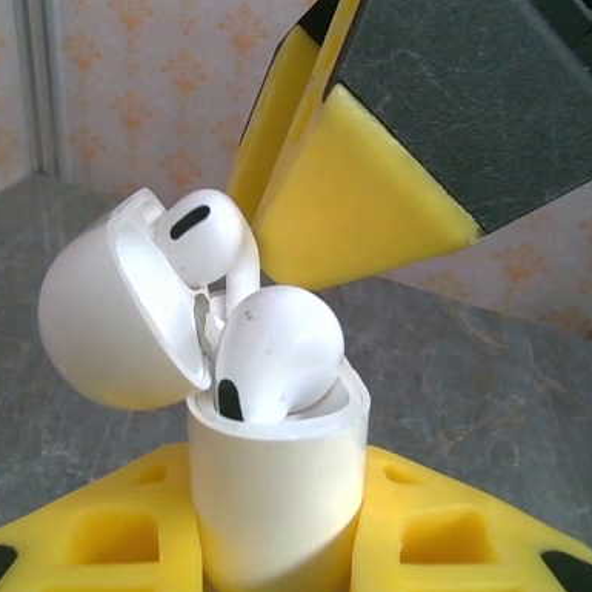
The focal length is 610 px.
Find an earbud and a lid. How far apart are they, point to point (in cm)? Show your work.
Earbud: at (280, 349), depth ≈ 6.5 cm
Lid: at (116, 306), depth ≈ 5.8 cm
Offset across the image ≈ 1.7 cm
Depth offset = 6.5 − 5.8 = 0.7 cm
Distance = √(offset across the image² + depth offset²) = √(1.7² + 0.7²) = 1.8 cm
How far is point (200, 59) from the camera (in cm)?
69.1
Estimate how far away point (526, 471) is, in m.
0.47
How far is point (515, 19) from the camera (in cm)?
9.3
